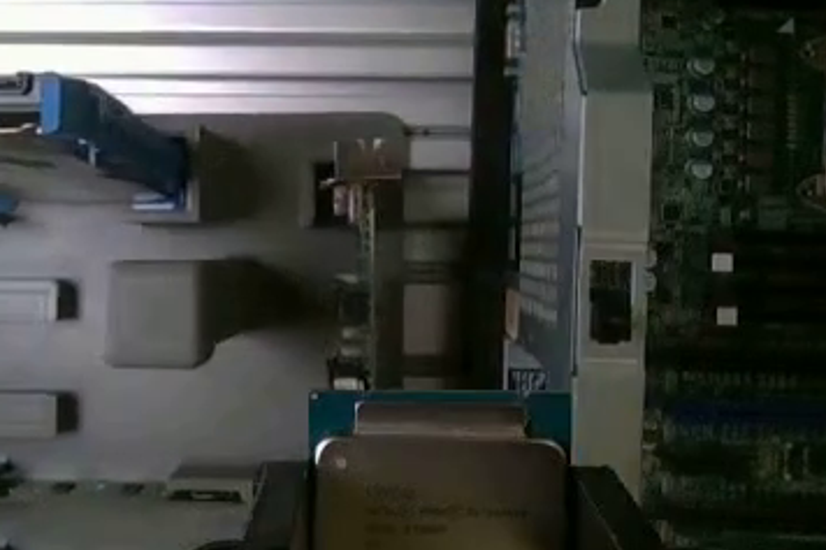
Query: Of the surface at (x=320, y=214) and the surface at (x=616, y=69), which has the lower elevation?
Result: the surface at (x=320, y=214)
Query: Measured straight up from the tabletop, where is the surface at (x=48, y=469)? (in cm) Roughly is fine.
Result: around 0 cm
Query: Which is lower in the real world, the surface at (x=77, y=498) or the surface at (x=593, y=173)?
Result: the surface at (x=77, y=498)
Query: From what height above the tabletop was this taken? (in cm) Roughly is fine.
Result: around 38 cm
